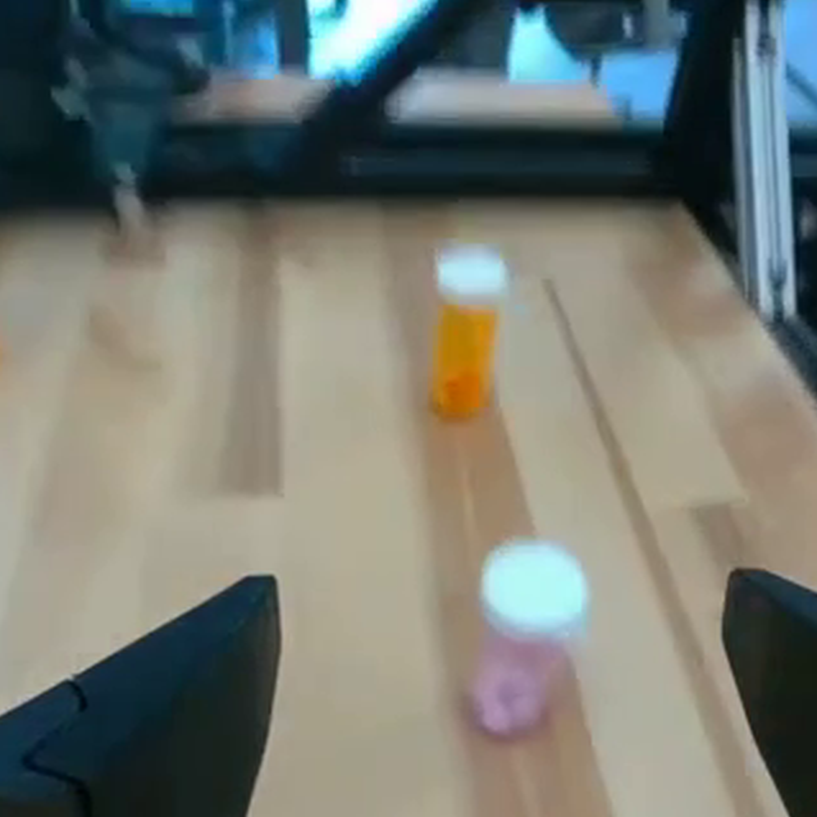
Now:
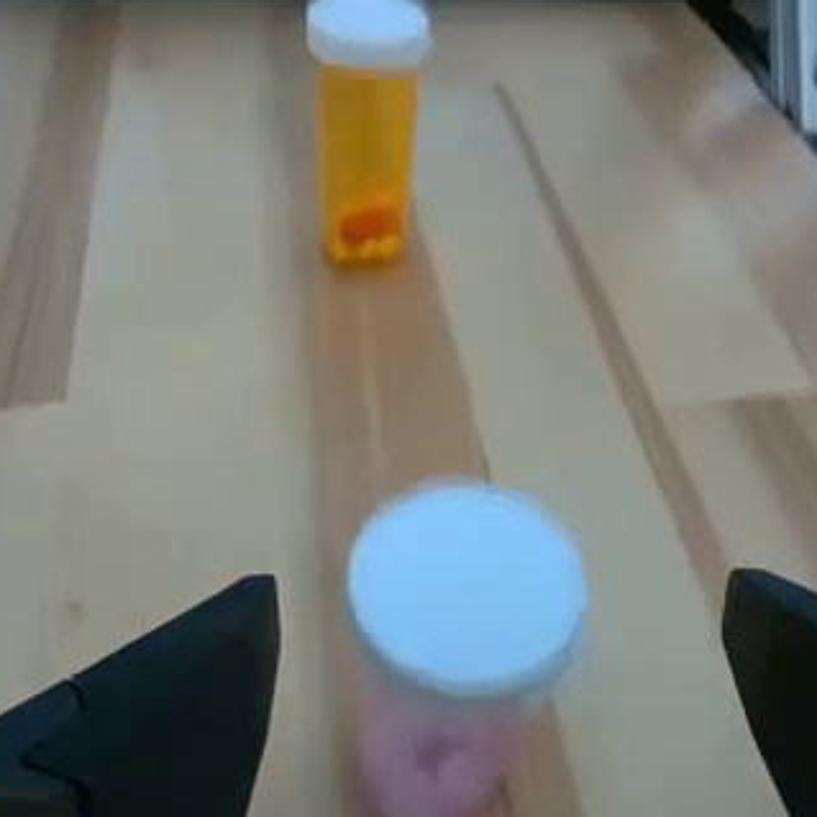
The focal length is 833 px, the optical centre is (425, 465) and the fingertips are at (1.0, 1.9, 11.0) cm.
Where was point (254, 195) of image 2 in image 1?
[384, 362]
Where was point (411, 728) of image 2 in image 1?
[498, 672]
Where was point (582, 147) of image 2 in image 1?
[604, 328]
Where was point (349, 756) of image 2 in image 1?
[463, 694]
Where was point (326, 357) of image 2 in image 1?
[436, 471]
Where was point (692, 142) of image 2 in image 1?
[682, 323]
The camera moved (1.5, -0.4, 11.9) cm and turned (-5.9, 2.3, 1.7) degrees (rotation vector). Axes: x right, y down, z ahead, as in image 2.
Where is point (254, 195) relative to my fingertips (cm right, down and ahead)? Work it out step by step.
In image 1: (384, 362)
Lens distortion: small
Corrected for the turn = (384, 362) rotated by (5.9, -2.3, -1.7) degrees = (345, 275)
Disparity in x = 345 − 254 = 91 px
Pixels from centre = 345 − 425 = -80 px
Depth = (focal length × move right − pixels from centre × move ahead) ÷ disparity = (833 × 1.5 − (-80) × 11.9) ÷ 91 = (1249.5 − (-952)) ÷ 91 = 2201.5 ÷ 91 = 24.2 cm
Right of the camera = (x − centre x) × depth ÷ focal length = (254 − 425) × 24.2 ÷ 833 = -5.0 cm
Down from the camera = (y − centre y) × depth ÷ focal length = (195 − 465) × 24.2 ÷ 833 = -7.8 cm
Offset = (right, down, depth) − fingertips = (-5.0, -7.8, 24.2) − (1.0, 1.9, 11.0) = (-6.0, -9.7, 13.2) cm
Between the fingers? no
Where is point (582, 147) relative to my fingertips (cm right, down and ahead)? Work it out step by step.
In image 1: (604, 328)
Lens distortion: small
Corrected for the turn = (604, 328) rotated by (5.9, -2.3, -1.7) degrees = (567, 235)
Disparity in y = 235 − 147 = 88 px
Pixels from centre = 235 − 465 = -230 px
Depth = (focal length × move down − pixels from centre × move ahead) ÷ disparity = (833 × (-0.4) − (-230) × 11.9) ÷ 88 = (-333.2 − (-2737)) ÷ 88 = 2403.8 ÷ 88 = 27.3 cm
Right of the camera = (x − centre x) × depth ÷ focal length = (582 − 425) × 27.3 ÷ 833 = 5.1 cm
Down from the camera = (y − centre y) × depth ÷ focal length = (147 − 465) × 27.3 ÷ 833 = -10.4 cm
Offset = (right, down, depth) − fingertips = (5.1, -10.4, 27.3) − (1.0, 1.9, 11.0) = (4.1, -12.3, 16.3) cm
Between the fingers? no
